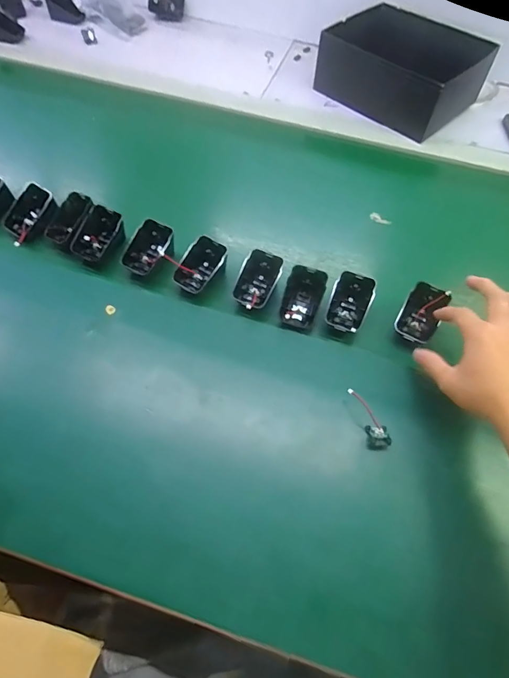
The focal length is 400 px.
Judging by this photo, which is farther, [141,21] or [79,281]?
[141,21]

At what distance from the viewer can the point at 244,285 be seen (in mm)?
485

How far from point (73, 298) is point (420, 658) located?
19.60 inches

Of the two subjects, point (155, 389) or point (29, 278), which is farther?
point (29, 278)

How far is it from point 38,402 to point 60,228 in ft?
0.749

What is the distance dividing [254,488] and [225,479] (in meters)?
0.030

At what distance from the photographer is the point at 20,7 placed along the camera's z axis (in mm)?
844

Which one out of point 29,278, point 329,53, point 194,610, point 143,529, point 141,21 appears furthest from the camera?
point 141,21

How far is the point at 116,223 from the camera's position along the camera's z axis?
0.518 metres

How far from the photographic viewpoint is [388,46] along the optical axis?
29.97 inches

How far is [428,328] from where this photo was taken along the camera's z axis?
464 millimetres

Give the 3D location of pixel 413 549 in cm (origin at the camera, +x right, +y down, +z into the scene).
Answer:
(14.7, 19.4, 35.5)

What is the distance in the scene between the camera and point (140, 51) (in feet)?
2.660

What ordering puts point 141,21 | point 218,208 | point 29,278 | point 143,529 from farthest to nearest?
1. point 218,208
2. point 141,21
3. point 29,278
4. point 143,529

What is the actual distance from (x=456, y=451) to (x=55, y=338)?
0.456m

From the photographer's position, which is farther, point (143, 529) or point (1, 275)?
point (1, 275)

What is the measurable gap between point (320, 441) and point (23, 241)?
1.428ft

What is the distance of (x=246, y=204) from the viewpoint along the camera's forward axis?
105.9 centimetres

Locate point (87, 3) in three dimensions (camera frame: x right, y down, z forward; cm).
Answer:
(-32.4, -64.8, 83.9)

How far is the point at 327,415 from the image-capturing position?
1.341 feet

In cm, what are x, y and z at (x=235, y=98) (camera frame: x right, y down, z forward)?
(-3.4, -42.8, 75.6)

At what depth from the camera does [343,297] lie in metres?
0.486

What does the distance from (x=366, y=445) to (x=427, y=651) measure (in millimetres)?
176
